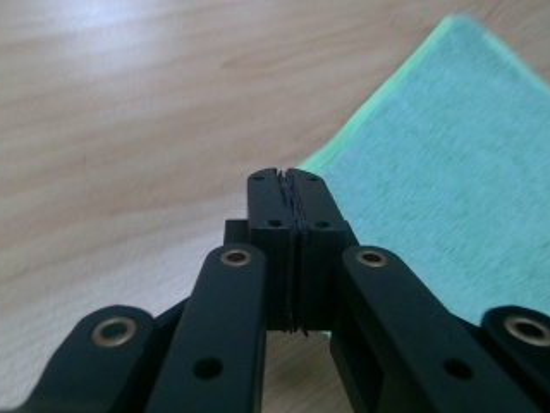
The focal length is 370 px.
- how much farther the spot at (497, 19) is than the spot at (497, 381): 233 millimeters
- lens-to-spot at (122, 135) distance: 156 millimeters
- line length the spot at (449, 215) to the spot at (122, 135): 152 millimeters
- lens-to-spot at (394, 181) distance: 180 millimeters
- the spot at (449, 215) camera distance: 178 millimeters
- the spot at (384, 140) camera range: 192 millimeters
